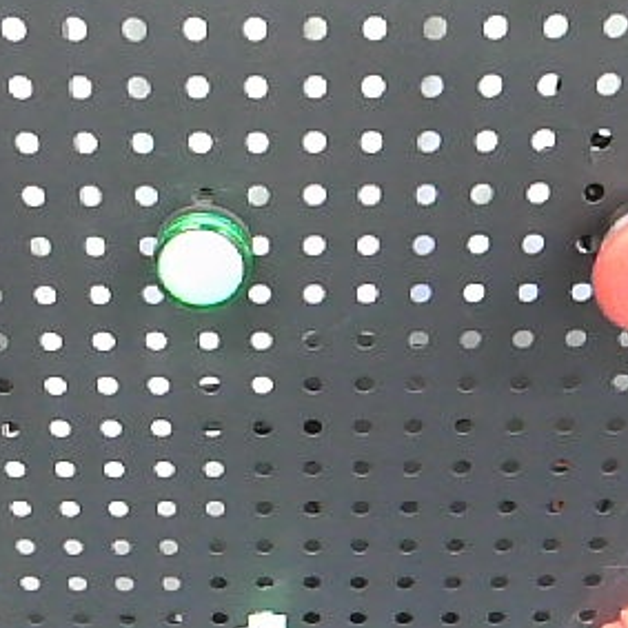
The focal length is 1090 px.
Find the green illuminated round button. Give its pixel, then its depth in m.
(203, 256), 0.302 m
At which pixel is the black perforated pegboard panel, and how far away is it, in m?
(120, 287), 0.321 m
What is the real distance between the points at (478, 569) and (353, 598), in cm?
4.3
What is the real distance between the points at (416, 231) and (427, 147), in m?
0.026
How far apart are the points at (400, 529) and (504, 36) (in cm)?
16.4
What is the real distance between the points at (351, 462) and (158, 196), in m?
0.107
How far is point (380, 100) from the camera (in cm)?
29.7
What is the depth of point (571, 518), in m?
0.359
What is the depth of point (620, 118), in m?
0.298
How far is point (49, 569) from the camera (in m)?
0.369
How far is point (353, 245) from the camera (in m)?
0.316
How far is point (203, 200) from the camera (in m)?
0.309
